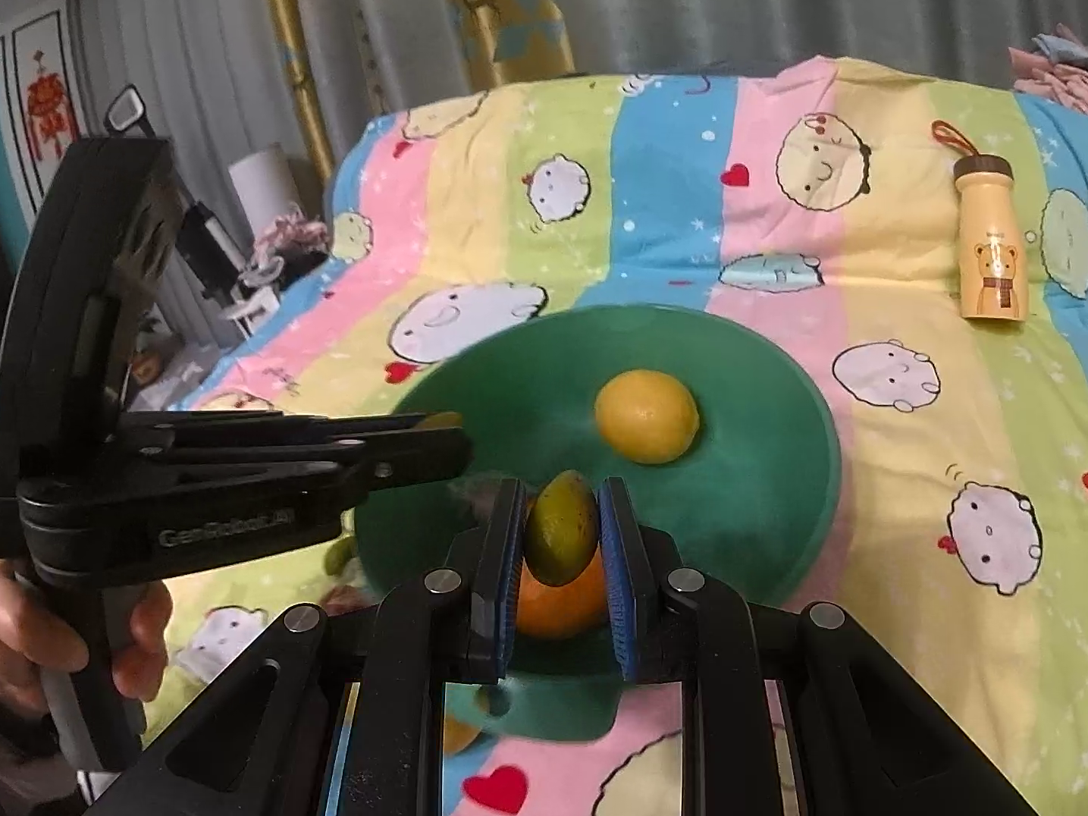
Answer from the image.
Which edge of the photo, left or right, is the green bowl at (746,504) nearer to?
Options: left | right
right
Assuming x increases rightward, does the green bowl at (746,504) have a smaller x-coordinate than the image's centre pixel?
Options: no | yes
no
